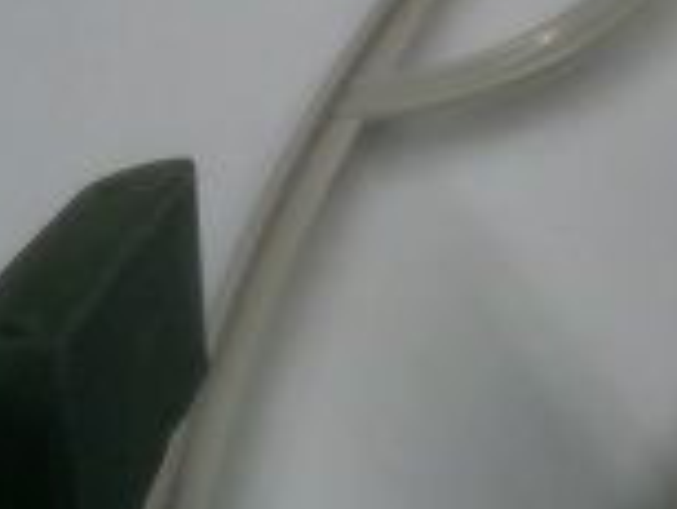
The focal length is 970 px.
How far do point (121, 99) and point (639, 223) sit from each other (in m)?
0.103

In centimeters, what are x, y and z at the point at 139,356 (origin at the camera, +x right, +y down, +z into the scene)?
(-1.7, 0.8, 8.4)

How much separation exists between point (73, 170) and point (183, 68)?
30 mm

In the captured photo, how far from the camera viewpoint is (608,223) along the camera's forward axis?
0.168m

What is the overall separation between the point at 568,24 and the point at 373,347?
0.070 metres

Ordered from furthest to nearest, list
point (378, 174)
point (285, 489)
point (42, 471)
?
point (378, 174) > point (285, 489) > point (42, 471)

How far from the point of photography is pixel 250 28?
0.197m

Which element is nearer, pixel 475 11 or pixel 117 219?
pixel 117 219

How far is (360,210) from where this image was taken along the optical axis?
17.6 cm

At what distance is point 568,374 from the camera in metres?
0.158

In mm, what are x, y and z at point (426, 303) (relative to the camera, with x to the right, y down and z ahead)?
(15, 8, 167)

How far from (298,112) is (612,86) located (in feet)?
0.200

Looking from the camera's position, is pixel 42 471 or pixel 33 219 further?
pixel 33 219

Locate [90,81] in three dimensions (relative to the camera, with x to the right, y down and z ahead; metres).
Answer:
(-0.050, -0.035, 0.197)

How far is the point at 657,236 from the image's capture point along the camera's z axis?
0.542 feet

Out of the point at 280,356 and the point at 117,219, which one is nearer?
the point at 117,219

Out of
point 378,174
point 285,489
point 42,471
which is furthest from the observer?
point 378,174

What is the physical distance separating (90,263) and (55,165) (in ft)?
0.384

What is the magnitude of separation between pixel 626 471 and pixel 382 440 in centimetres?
3.8

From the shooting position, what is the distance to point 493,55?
17.5cm

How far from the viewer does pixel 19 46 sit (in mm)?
204

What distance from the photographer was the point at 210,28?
199mm

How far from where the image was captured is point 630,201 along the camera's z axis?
0.555 ft
